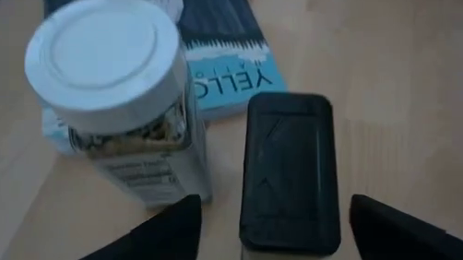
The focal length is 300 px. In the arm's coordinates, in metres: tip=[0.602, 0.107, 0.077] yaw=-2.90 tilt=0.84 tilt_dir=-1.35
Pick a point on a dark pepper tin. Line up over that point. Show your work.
Dark pepper tin: at (287, 175)
Where the gripper would land: (277, 204)
Offset right in the image ≈ 0.002 m
Offset up in the image ≈ 0.004 m
Image right, in the arm's axes = (cos(yaw), sin(yaw)) = (cos(-2.90), sin(-2.90)) = (-0.971, -0.239)
Image up, in the arm's axes = (-sin(yaw), cos(yaw)) = (0.239, -0.971)
Move = offset right × image right + offset up × image up = 0.002 × (-0.971, -0.239) + 0.004 × (0.239, -0.971) = (-0.001, -0.004) m
New position = tip + move = (0.602, 0.107) + (-0.001, -0.004) = (0.601, 0.103) m
Distance to move = √((-0.001)² + (-0.004)²) = 0.004 m
Lined up before moving (within 0.02 m)? 0.004 < 0.02, so yes
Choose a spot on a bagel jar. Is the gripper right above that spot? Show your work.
Bagel jar: at (116, 97)
Where the gripper would land: (277, 204)
Offset right in the image ≈ -0.046 m
Offset up in the image ≈ 0.017 m
Image right, in the arm's axes = (cos(yaw), sin(yaw)) = (cos(-2.90), sin(-2.90)) = (-0.971, -0.239)
Image up, in the arm's axes = (-sin(yaw), cos(yaw)) = (0.239, -0.971)
Move = offset right × image right + offset up × image up = -0.046 × (-0.971, -0.239) + 0.017 × (0.239, -0.971) = (0.049, -0.006) m
New position = tip + move = (0.602, 0.107) + (0.049, -0.006) = (0.651, 0.101) m
Distance to move = √(0.049² + (-0.006)²) = 0.049 m
Lined up (within 0.02 m)? 0.049 ≥ 0.02, so no
